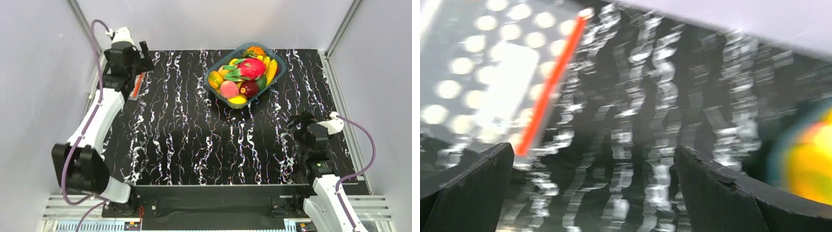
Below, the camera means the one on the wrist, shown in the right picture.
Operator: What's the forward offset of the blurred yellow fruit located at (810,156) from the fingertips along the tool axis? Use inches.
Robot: 4.3 in
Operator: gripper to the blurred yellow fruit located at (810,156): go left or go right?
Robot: right
